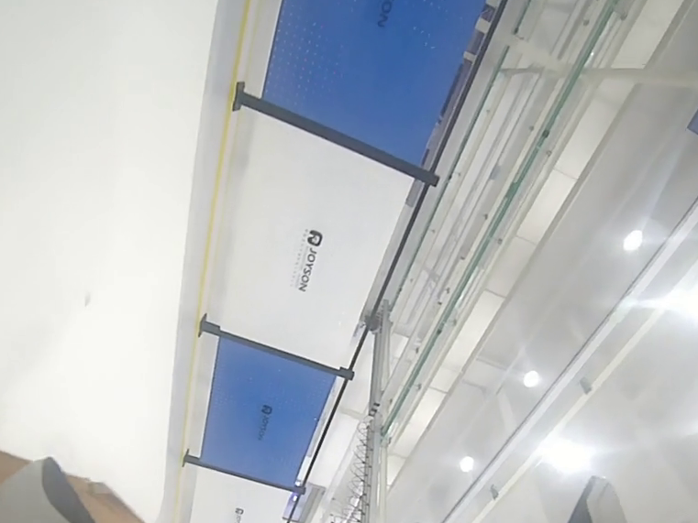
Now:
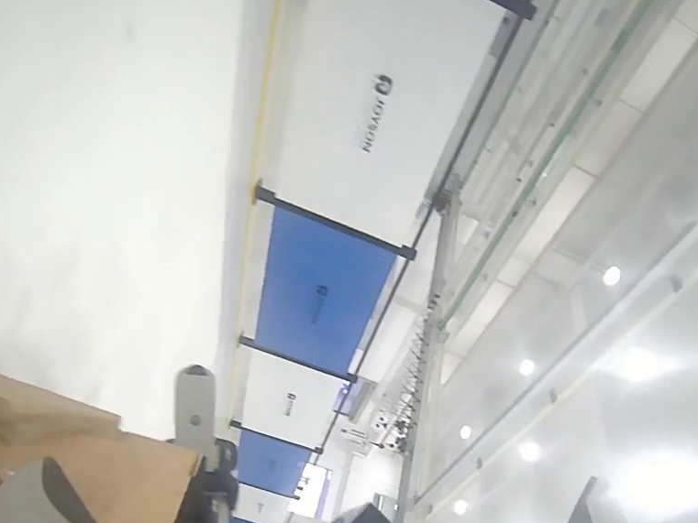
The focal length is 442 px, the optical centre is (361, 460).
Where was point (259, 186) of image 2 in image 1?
[204, 320]
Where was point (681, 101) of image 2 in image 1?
[568, 235]
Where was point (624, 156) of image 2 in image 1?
[526, 281]
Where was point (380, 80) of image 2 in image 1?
[311, 234]
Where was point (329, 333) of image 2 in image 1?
[275, 447]
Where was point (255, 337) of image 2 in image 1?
[201, 455]
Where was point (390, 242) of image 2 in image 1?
[329, 365]
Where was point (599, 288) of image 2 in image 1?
[522, 390]
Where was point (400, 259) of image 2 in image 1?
[339, 379]
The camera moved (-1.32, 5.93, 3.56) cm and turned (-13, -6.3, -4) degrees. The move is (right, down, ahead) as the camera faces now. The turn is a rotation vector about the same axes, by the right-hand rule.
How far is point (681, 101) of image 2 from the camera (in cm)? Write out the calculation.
In image 1: (568, 235)
Lens distortion: too large to triangulate
Depth by eye ≈ 385.1 cm
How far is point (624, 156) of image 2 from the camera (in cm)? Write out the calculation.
In image 1: (526, 281)
Lens distortion: too large to triangulate
Depth by eye ≈ 448.8 cm
